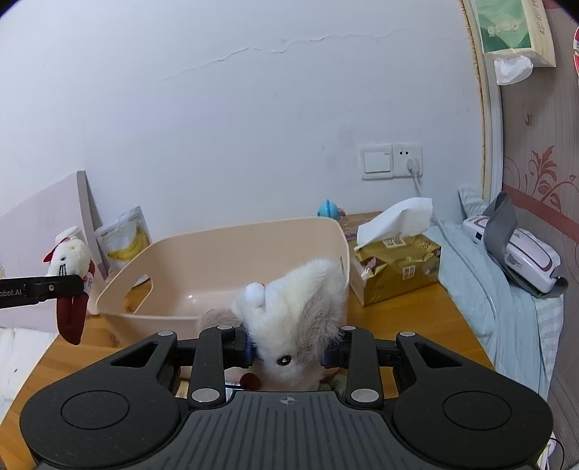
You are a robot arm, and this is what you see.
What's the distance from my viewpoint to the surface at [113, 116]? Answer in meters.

That's 0.57 m.

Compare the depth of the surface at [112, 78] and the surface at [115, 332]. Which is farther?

The surface at [112, 78], by depth.

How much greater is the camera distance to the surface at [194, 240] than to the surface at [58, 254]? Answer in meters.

Around 0.23 m, I think.

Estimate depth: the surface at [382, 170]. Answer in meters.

I'd say 0.64 m.

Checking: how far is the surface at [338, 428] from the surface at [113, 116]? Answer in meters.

The distance is about 0.83 m.

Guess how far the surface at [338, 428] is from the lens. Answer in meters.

Looks like 0.05 m.

